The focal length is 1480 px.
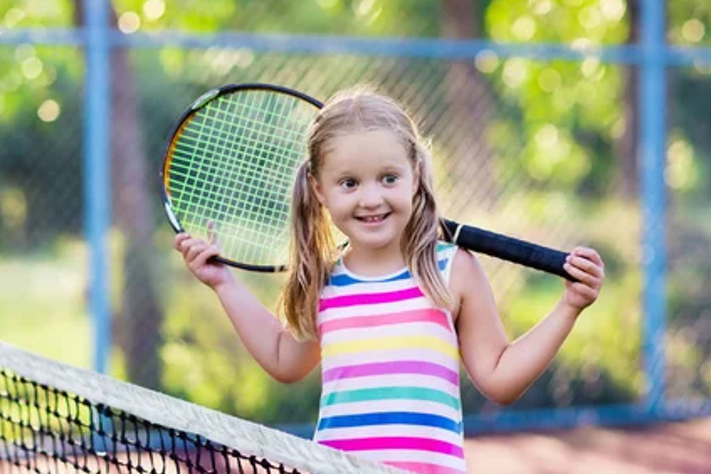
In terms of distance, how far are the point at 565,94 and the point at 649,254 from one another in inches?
176

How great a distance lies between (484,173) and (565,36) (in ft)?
7.62

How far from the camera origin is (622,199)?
787 centimetres

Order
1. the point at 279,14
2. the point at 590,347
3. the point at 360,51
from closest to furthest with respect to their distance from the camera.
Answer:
the point at 360,51 < the point at 590,347 < the point at 279,14

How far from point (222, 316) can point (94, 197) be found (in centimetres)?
114

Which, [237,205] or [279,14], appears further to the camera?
[279,14]

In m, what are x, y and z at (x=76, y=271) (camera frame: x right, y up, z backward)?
(-1.90, -0.23, -10.02)

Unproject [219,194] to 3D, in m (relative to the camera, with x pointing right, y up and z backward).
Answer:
(-0.28, 0.09, -3.05)

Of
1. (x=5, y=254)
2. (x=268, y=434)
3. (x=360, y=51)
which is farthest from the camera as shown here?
(x=5, y=254)

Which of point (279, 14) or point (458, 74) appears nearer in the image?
point (458, 74)

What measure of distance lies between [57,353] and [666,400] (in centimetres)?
332

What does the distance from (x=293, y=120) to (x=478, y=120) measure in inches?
186

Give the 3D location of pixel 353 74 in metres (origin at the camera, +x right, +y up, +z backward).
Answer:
(-0.01, 0.85, -7.77)

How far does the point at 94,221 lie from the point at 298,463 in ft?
12.9

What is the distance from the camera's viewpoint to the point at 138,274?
6.81 m

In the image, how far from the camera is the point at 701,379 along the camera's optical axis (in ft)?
24.9

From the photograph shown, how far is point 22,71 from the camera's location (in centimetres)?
813

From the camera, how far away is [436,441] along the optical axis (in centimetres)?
230

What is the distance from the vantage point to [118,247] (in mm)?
7106

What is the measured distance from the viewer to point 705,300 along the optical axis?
26.3 feet

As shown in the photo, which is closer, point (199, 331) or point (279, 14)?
point (199, 331)

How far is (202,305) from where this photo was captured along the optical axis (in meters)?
6.94

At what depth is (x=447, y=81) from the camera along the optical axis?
8049 mm
